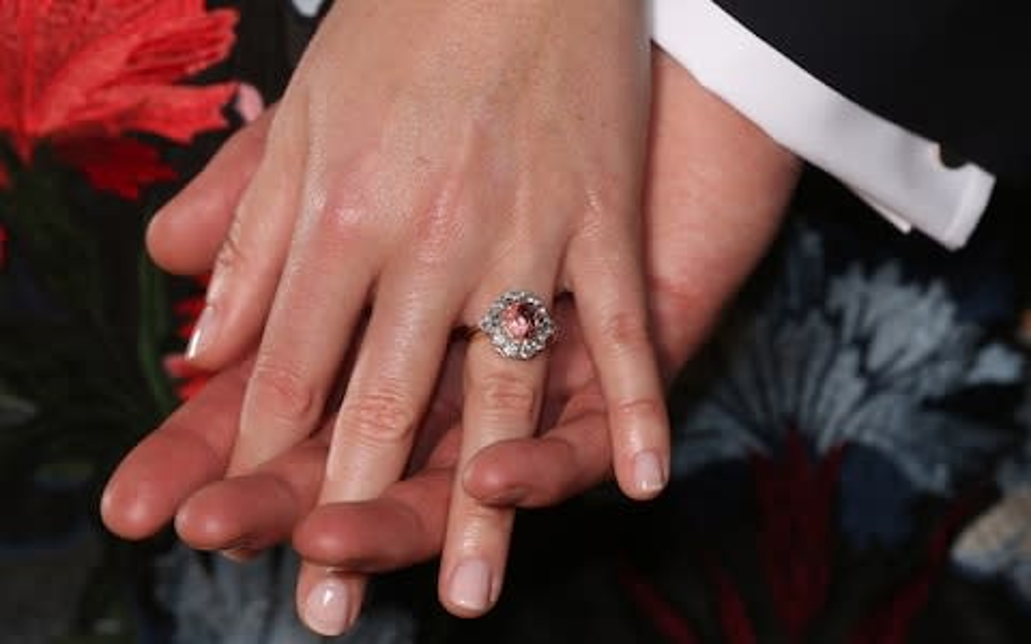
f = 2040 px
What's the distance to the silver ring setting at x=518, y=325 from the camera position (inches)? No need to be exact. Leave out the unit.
17
